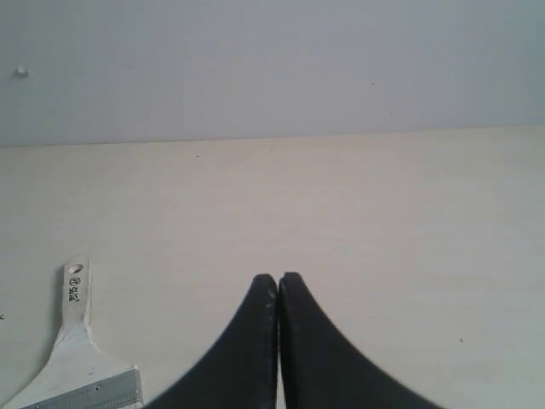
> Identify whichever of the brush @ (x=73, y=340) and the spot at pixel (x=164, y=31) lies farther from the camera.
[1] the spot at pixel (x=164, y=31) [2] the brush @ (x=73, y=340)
1
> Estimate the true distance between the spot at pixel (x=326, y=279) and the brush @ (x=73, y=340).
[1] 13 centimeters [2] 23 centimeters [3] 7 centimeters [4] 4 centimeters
2
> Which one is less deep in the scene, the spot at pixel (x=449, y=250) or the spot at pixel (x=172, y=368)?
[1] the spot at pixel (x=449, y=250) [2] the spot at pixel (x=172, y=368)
2
